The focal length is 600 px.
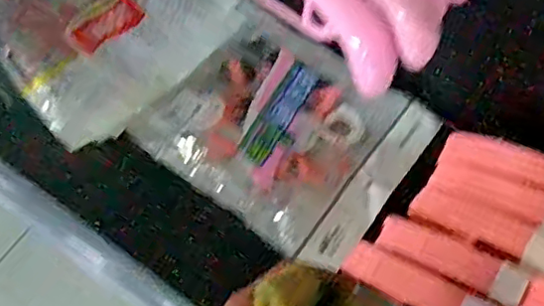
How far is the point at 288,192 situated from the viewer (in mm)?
725

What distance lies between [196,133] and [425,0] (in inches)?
16.11

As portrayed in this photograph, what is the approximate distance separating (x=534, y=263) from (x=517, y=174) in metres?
0.105

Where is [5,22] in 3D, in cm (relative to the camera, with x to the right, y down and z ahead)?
(-35.5, -17.5, 79.7)

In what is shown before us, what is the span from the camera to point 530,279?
1.975ft

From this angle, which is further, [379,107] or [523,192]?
[379,107]

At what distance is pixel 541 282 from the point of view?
596mm

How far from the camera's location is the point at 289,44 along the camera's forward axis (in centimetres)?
81.3

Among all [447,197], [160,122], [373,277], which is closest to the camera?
[373,277]

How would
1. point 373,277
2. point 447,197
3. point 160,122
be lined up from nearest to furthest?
point 373,277 → point 447,197 → point 160,122

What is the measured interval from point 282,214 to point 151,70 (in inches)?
10.20

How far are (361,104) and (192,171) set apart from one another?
0.781 ft

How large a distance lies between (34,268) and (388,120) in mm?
457

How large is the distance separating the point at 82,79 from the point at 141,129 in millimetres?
101

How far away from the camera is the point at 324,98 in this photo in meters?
0.774

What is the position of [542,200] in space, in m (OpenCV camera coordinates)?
(0.295, 0.051, 0.645)

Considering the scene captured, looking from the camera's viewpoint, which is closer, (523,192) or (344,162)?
(523,192)

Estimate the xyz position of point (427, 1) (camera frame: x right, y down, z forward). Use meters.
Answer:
(0.110, -0.107, 0.413)

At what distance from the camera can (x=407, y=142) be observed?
2.529ft

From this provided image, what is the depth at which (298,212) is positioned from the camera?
2.354 ft

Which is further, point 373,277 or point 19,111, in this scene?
point 19,111

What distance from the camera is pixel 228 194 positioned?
711 mm

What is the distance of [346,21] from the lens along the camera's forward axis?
1.307ft
